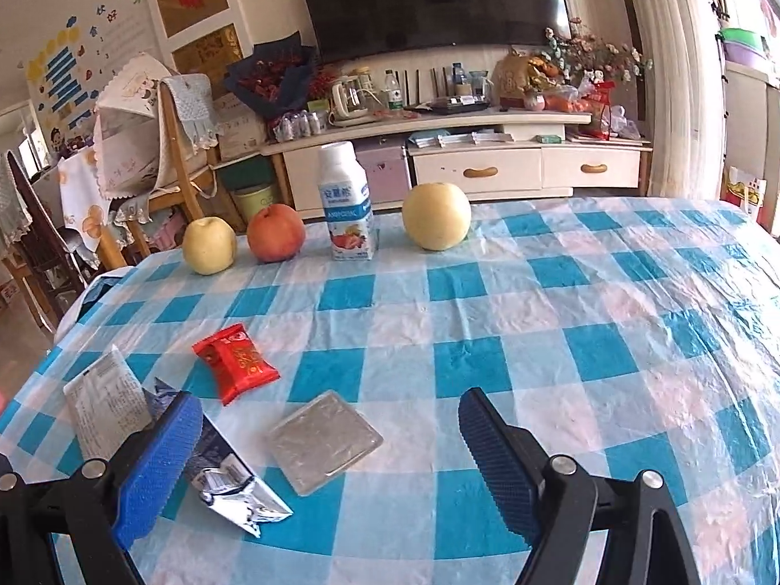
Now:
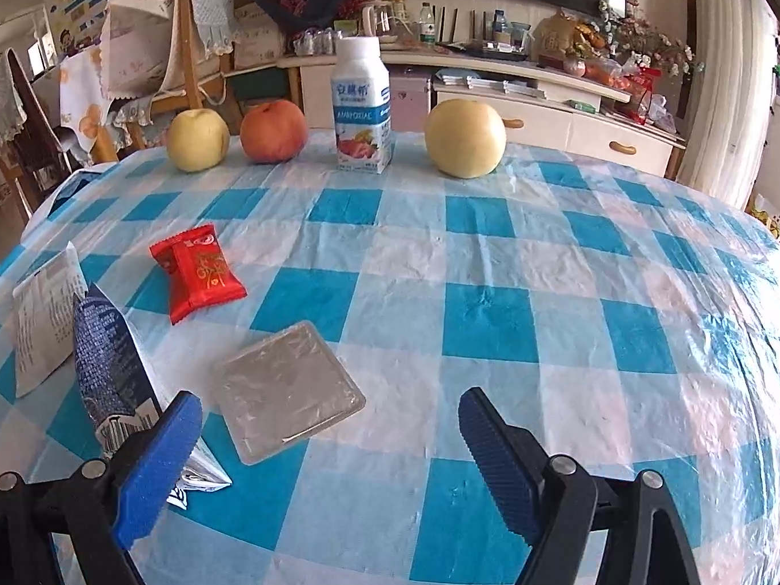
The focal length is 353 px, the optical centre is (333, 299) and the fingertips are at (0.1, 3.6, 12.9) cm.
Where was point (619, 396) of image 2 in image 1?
[584, 402]
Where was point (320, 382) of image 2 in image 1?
[348, 432]
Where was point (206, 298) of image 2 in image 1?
[248, 382]
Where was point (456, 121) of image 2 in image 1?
[427, 204]
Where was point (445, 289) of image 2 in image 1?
[433, 348]
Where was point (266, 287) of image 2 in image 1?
[294, 369]
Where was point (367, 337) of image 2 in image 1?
[378, 394]
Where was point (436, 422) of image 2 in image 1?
[438, 447]
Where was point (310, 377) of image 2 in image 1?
[339, 429]
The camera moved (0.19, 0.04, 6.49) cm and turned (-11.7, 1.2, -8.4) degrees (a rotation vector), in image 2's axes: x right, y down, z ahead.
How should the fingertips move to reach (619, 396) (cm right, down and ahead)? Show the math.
Match in image 1: (584, 402)
Lens distortion: too large to triangulate
Depth ≈ 14.1 cm
Right of the camera ≈ 15.7 cm
Down from the camera ≈ 5.4 cm
From the fingertips = (right, down, depth) - fingertips = (15.7, 5.4, 14.1) - (0.1, 3.6, 12.9) = (15.6, 1.8, 1.2) cm
Between the fingers? no
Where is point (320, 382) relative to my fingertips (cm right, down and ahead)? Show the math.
Match in image 1: (348, 432)
Lens distortion: too large to triangulate
Depth ≈ 16.6 cm
Right of the camera = (x - centre x) × depth / focal length = (320 - 333) × 16.6 / 353 = -0.6 cm
Down from the camera = (y - centre y) × depth / focal length = (382 - 299) × 16.6 / 353 = 3.9 cm
From the fingertips = (right, down, depth) - fingertips = (-0.6, 3.9, 16.6) - (0.1, 3.6, 12.9) = (-0.7, 0.3, 3.7) cm
Between the fingers? no
